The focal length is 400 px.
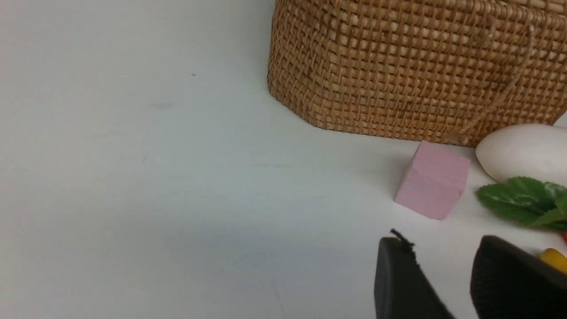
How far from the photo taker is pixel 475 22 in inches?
10.16

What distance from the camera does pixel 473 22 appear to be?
258mm

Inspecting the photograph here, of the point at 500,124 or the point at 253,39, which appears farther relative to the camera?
the point at 253,39

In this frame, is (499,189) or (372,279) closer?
(372,279)

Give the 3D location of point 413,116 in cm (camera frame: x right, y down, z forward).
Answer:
(9.8, -3.7, 30.7)

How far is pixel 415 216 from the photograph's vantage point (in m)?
0.262

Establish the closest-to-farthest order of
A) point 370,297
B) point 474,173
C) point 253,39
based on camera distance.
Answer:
point 370,297
point 474,173
point 253,39

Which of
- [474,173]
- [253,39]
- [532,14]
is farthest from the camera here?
[253,39]

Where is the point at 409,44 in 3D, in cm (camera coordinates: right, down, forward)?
(8.3, -8.0, 26.8)

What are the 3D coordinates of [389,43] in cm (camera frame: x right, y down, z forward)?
(6.9, -8.1, 26.7)

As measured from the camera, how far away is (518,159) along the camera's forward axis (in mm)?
276

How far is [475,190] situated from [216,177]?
0.184 meters

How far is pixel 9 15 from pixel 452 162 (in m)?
0.386

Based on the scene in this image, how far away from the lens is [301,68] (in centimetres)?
29.8

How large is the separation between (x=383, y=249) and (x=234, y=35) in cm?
32.9

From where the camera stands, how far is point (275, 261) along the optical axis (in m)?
0.219

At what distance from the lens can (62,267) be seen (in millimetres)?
197

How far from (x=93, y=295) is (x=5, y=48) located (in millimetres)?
240

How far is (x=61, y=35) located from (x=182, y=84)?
0.120 meters

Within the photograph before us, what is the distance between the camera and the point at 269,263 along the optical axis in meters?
0.218

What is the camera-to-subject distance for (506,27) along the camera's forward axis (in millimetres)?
259

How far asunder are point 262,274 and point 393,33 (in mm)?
174

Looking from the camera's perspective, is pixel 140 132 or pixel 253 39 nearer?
pixel 140 132
